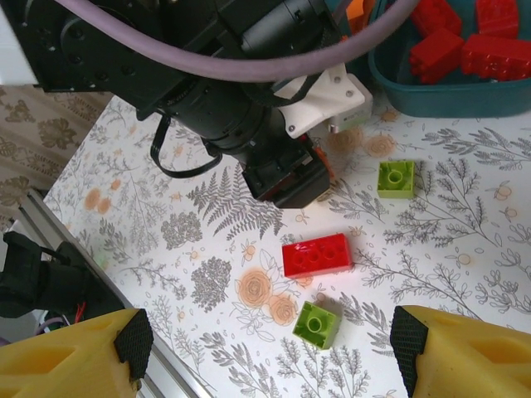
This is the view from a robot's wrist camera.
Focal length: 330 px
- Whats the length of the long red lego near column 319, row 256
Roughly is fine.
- Based on the photo, the length of the long red lego near column 319, row 256 is estimated at 65 millimetres.
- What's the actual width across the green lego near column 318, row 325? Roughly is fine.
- The green lego near column 318, row 325 is roughly 34 millimetres across.
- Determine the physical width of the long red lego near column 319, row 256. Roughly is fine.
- A gripper closing on the long red lego near column 319, row 256 needs an opening of about 33 millimetres.
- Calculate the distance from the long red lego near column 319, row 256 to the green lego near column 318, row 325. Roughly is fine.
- The distance separating the long red lego near column 319, row 256 and the green lego near column 318, row 325 is roughly 62 millimetres.
